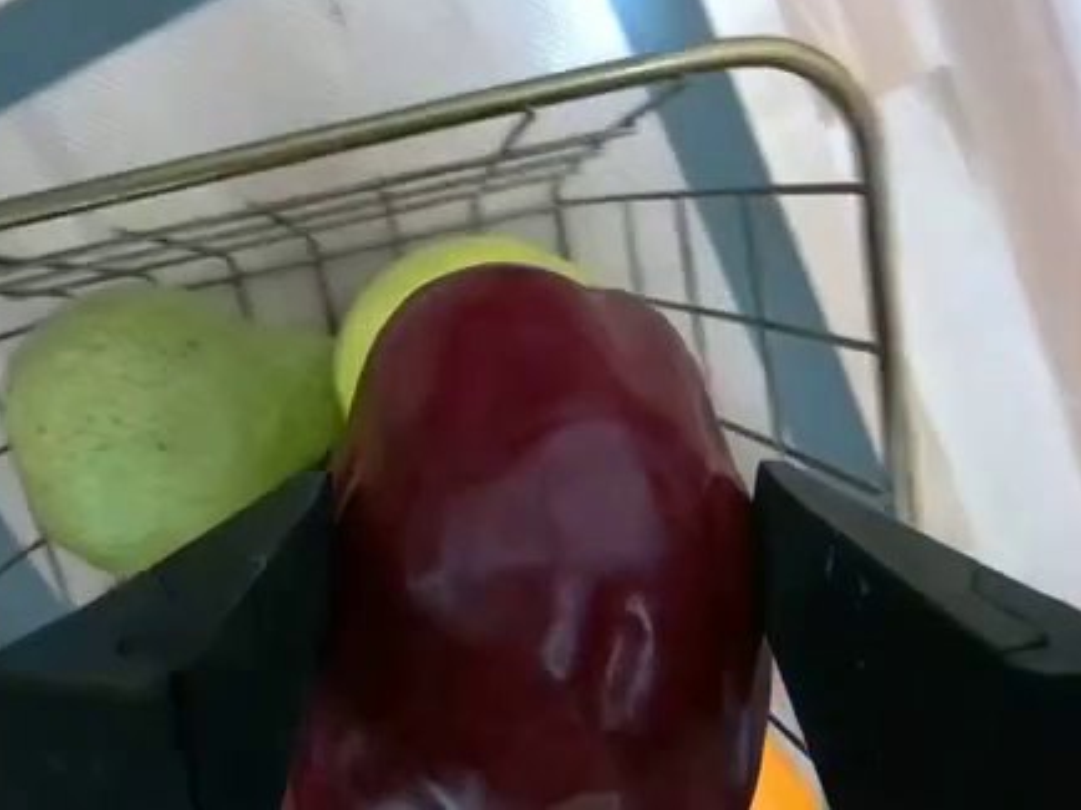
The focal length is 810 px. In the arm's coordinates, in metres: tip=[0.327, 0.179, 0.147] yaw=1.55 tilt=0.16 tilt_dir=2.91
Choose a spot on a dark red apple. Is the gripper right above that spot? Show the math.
Dark red apple: at (549, 669)
Spot straight below the gripper: (532, 504)
Offset right in the image ≈ -0.001 m
Offset up in the image ≈ -0.009 m
Image right, in the arm's axes = (cos(yaw), sin(yaw)) = (cos(1.55), sin(1.55)) = (0.021, 1.000)
Image up, in the arm's axes = (-sin(yaw), cos(yaw)) = (-1.000, 0.021)
Move = offset right × image right + offset up × image up = -0.001 × (0.021, 1.000) + (-0.009) × (-1.000, 0.021) = (0.009, -0.001) m
New position = tip + move = (0.327, 0.179) + (0.009, -0.001) = (0.336, 0.178) m
Length of the move = √(0.009² + (-0.001)²) = 0.009 m
Lined up (within 0.02 m)? 0.009 < 0.02, so yes
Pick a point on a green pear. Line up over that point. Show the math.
Green pear: at (173, 409)
Spot straight below the gripper: (532, 504)
Offset right in the image ≈ -0.074 m
Offset up in the image ≈ -0.009 m (as if seen from straight overhead; perspective puts the point's pixel above the landing spot)
Image right, in the arm's axes = (cos(yaw), sin(yaw)) = (cos(1.55), sin(1.55)) = (0.021, 1.000)
Image up, in the arm's axes = (-sin(yaw), cos(yaw)) = (-1.000, 0.021)
Move = offset right × image right + offset up × image up = -0.074 × (0.021, 1.000) + (-0.009) × (-1.000, 0.021) = (0.007, -0.074) m
New position = tip + move = (0.327, 0.179) + (0.007, -0.074) = (0.334, 0.105) m
Length of the move = √(0.007² + (-0.074)²) = 0.074 m
Already lined up (within 0.02 m)? 0.074 ≥ 0.02, so no
